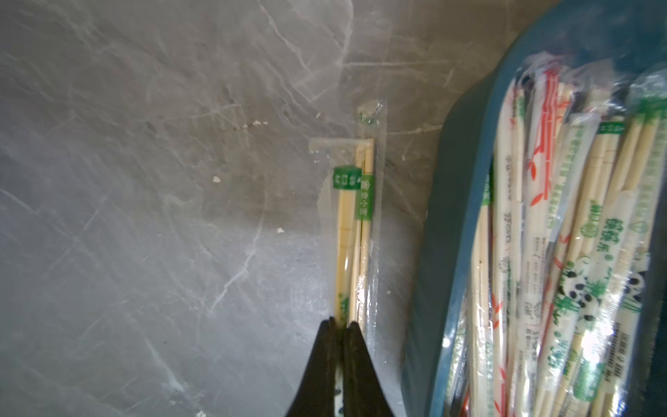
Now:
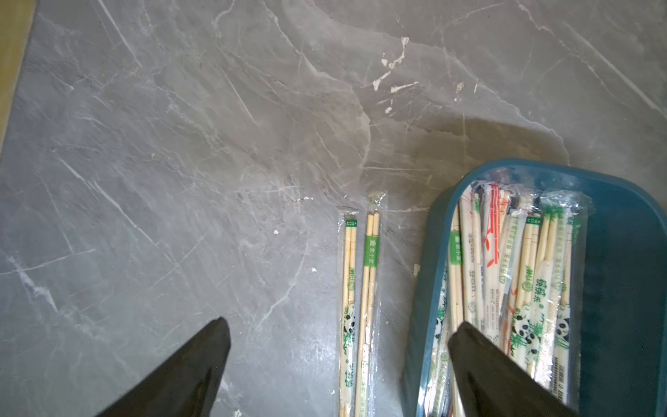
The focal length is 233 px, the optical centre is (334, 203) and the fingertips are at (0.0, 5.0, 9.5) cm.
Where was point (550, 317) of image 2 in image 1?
[619, 271]
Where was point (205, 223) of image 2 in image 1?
[104, 175]
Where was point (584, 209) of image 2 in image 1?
out of view
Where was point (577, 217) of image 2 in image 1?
out of view
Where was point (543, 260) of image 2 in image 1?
[622, 189]
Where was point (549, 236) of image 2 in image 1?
[638, 151]
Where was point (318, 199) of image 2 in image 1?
[275, 124]
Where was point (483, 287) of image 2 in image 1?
[523, 235]
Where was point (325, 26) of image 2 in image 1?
out of view
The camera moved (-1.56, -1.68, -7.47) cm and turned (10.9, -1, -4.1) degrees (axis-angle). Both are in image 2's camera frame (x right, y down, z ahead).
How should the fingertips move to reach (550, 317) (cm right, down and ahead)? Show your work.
Match in image 1: (619, 271)
Lens distortion: small
Corrected for the turn = (619, 271) rotated by (-10.9, 1, 4.1) degrees = (648, 348)
Parallax in x = 648 − 550 = 98 px
Pixels from centre = 648 − 334 = 314 px
Depth = (focal length × move right − pixels from centre × move ahead) / parallax = (233 × (-1.56) − 314 × (-7.47)) / 98 = (-363.48 − (-2345.58)) / 98 = 1982.1 / 98 = 20.2 cm
Right of the camera ≈ 18.8 cm
Down from the camera ≈ 9.3 cm
Offset = (right, down, depth) − fingertips = (18.8, 9.3, 20.2) − (0.0, 5.0, 9.5) = (18.8, 4.3, 10.7) cm
Between the fingers? no
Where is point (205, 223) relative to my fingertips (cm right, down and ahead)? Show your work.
Match in image 1: (104, 175)
Lens distortion: small
Corrected for the turn = (104, 175) rotated by (-10.9, 1, 4.1) degrees = (115, 204)
Parallax in x = 115 − 205 = -90 px
Pixels from centre = 115 − 334 = -219 px
Depth = (focal length × move right − pixels from centre × move ahead) / parallax = (233 × (-1.56) − (-219) × (-7.47)) / (-90) = (-363.48 − 1635.93) / (-90) = -1999.41 / (-90) = 22.2 cm
Right of the camera = (x − centre x) × depth / focal length = (205 − 334) × 22.2 / 233 = -12.3 cm
Down from the camera = (y − centre y) × depth / focal length = (223 − 203) × 22.2 / 233 = 1.9 cm
Offset = (right, down, depth) − fingertips = (-12.3, 1.9, 22.2) − (0.0, 5.0, 9.5) = (-12.3, -3.1, 12.7) cm
Between the fingers? no
